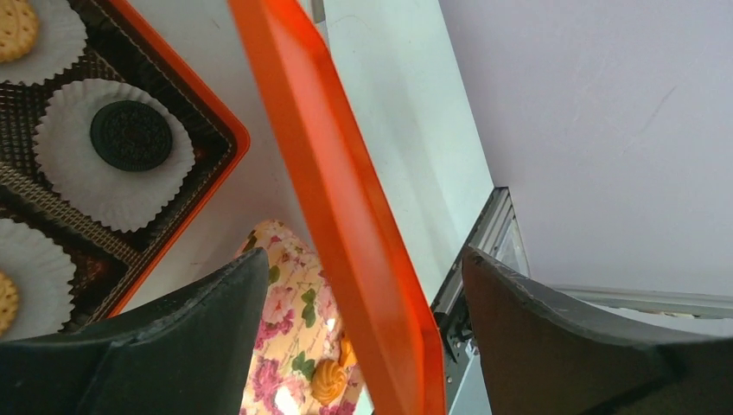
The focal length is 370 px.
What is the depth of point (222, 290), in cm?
10.1
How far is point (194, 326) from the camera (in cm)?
8.5
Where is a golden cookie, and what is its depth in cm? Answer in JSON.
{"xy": [9, 291], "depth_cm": 19.3}
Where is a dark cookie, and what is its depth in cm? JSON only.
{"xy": [130, 133], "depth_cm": 23.6}
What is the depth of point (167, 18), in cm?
27.5
